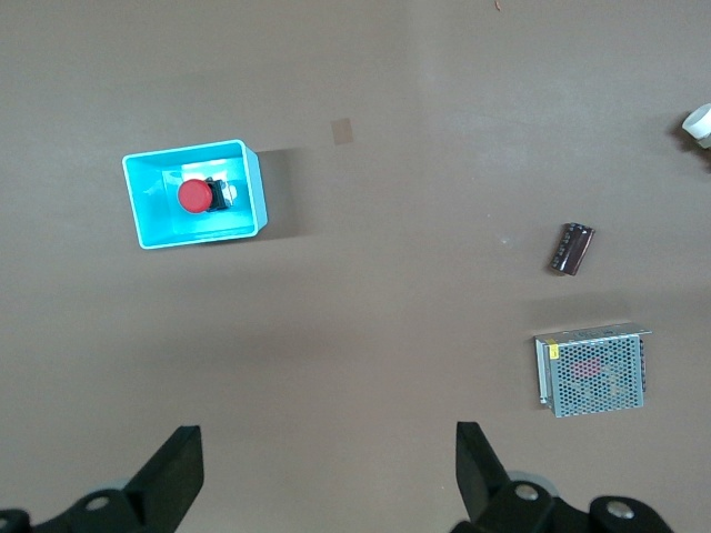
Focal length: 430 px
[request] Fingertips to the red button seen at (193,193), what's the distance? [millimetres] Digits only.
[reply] 389
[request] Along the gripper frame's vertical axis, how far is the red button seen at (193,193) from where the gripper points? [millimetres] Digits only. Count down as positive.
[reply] -121
